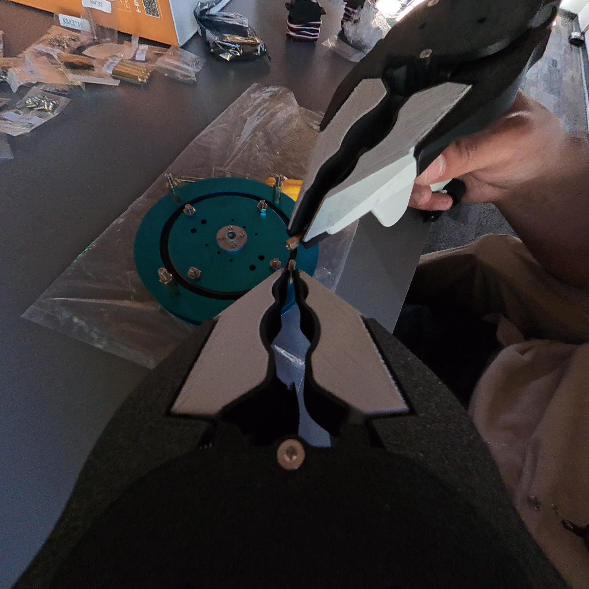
<question>Find the distance between pixel (278, 84) and the camera. Tell me briefly.</question>
<answer>306 mm from the camera.</answer>
<question>Find the distance between pixel (231, 171) and the camera. Tell me briefly.</question>
<answer>226 mm from the camera.</answer>
<question>Find the distance between pixel (40, 280) and the camera. Tell me briefly.</question>
<answer>162 mm from the camera.</answer>
<question>Find the distance between pixel (564, 492) and the camera. Tell me briefly.</question>
<answer>184 mm from the camera.</answer>
<question>Find the distance between pixel (532, 76) and the camera. Tell me briefly.</question>
<answer>2438 mm from the camera.</answer>
<question>Find the distance between pixel (211, 309) and the camera. Tell me briefly.</question>
<answer>145 mm from the camera.</answer>
<question>How far from the camera would you say pixel (125, 37) is? Tell me briefly.</question>
<answer>The depth is 299 mm.</answer>
